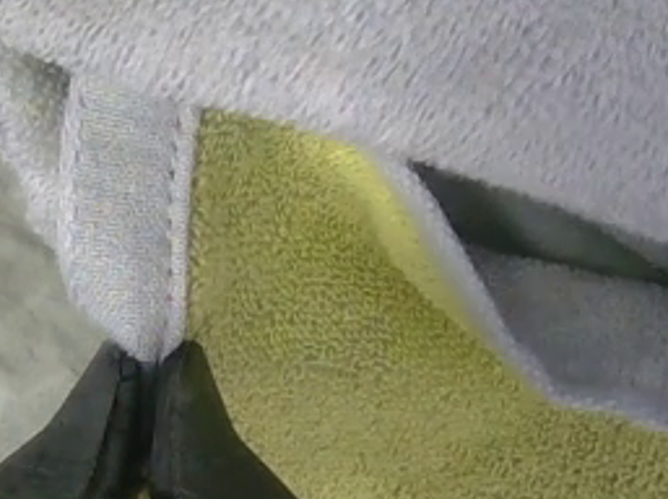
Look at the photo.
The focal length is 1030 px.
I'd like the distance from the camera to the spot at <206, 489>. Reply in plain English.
The z-distance from the camera to the spot at <206, 489> is 8.9cm.
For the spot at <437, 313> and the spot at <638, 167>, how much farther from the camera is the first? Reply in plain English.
Along the optical axis, the spot at <437, 313> lies beyond the spot at <638, 167> by 2.9cm.
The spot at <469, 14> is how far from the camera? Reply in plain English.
The picture puts the spot at <469, 14> at a depth of 13.0cm.
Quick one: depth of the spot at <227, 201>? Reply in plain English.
The picture puts the spot at <227, 201> at a depth of 15.2cm.
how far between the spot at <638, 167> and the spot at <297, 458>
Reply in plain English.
The vector from the spot at <638, 167> to the spot at <297, 458> has a length of 7.3cm.
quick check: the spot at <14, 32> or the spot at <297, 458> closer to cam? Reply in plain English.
The nearer to the camera, of the spot at <14, 32> and the spot at <297, 458>, is the spot at <14, 32>.
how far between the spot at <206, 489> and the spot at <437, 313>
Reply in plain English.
The 3D distance between the spot at <206, 489> and the spot at <437, 313> comes to 8.2cm.
